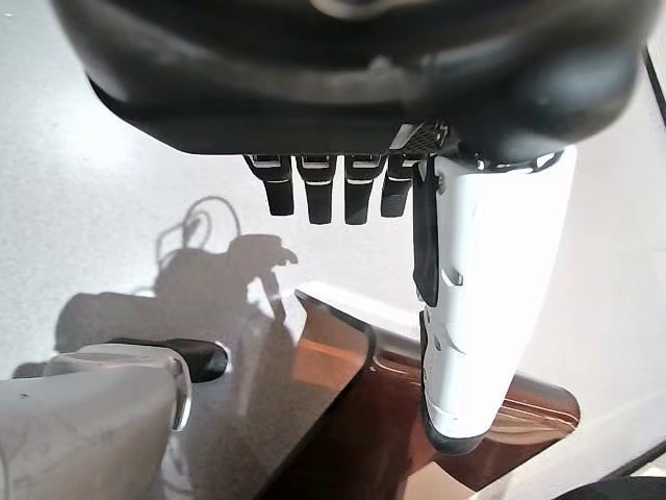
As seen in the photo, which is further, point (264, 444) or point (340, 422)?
point (264, 444)

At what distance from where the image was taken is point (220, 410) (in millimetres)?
543

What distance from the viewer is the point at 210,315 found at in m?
0.56

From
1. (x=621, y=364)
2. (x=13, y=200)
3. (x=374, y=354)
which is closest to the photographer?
(x=374, y=354)

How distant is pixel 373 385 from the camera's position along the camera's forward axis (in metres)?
0.28

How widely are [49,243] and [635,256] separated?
1.48 metres

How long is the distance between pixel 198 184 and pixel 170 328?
24.6 centimetres

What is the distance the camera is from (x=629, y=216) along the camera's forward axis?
3.518 ft

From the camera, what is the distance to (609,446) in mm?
857

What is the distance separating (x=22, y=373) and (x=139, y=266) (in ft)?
0.66

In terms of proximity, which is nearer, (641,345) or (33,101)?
(33,101)

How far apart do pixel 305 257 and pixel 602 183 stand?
3.330 ft

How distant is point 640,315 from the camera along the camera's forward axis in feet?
3.30

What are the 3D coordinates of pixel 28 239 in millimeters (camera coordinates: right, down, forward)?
(-459, -6, 488)

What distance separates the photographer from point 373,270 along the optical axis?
694mm

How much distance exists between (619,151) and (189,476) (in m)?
1.49

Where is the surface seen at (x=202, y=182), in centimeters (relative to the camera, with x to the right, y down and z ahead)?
(-24.5, -10.8, 58.8)

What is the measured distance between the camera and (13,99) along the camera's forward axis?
51.4cm

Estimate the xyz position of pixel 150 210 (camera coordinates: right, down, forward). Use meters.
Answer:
(-0.314, -0.054, 0.550)

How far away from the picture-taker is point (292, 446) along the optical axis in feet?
1.88

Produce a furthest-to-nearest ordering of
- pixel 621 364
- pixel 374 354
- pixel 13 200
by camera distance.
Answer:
pixel 621 364 > pixel 13 200 > pixel 374 354

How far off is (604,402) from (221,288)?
102.0 centimetres

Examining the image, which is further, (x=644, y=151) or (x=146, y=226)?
(x=644, y=151)
